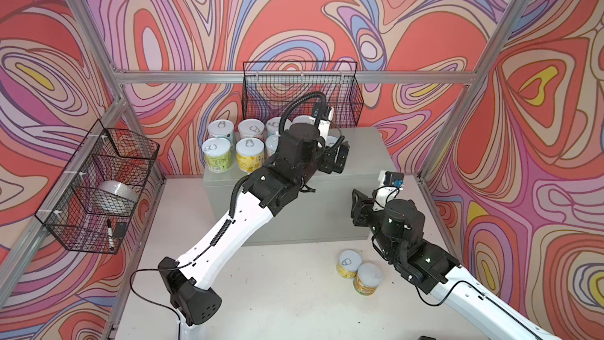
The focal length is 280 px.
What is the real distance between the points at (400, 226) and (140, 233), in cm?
97.6
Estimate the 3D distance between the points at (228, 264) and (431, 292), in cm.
64.7
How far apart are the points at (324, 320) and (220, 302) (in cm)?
44.6
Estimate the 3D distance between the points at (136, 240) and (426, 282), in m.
1.003
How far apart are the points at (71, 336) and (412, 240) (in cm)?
87.7
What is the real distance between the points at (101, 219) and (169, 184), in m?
0.489
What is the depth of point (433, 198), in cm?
123.2
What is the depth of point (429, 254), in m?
0.520
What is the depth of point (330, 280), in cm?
92.5
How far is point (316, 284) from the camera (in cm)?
91.8
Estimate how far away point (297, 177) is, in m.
0.534
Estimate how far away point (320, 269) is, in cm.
94.6
